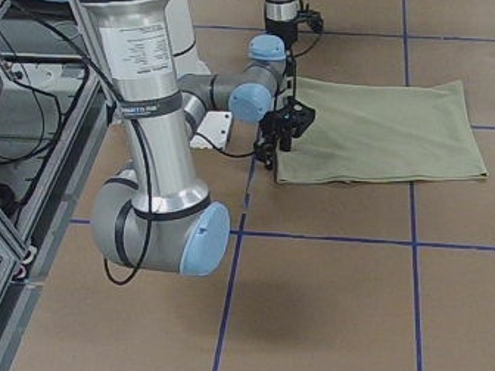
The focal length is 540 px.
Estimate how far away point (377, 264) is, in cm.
120.1
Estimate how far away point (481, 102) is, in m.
1.519
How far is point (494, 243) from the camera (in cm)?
123.4
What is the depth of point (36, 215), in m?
2.226
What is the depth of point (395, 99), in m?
1.506
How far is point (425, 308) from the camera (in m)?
1.138
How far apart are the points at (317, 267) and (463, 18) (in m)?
1.079
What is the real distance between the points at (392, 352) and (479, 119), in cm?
73.7
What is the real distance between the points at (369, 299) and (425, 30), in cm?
100.4
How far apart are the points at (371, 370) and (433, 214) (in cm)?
42.8
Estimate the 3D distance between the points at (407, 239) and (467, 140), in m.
0.362
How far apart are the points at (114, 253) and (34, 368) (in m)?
0.389
